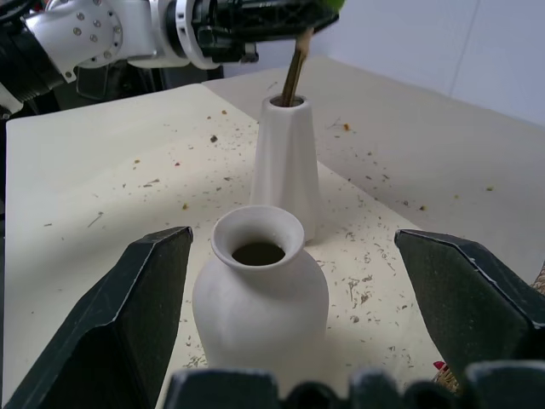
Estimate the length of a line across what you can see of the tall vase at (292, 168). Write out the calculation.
Physical span ≈ 6.0 cm
Endpoints: (254, 168), (317, 168)
Span in pixels = 317 − 254 = 63 px
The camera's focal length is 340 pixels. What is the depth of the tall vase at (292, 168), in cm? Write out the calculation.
Distance from the camera = focal length × physical span ÷ span in pixels = 340 × 6.0 ÷ 63 = 32.4 cm
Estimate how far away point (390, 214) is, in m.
0.395
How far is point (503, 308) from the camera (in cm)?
6.2
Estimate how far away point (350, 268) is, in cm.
32.9
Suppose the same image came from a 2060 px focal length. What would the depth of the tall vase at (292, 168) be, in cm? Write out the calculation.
Distance from the camera = focal length × physical span ÷ span in pixels = 2060 × 6.0 ÷ 63 = 196.2 cm
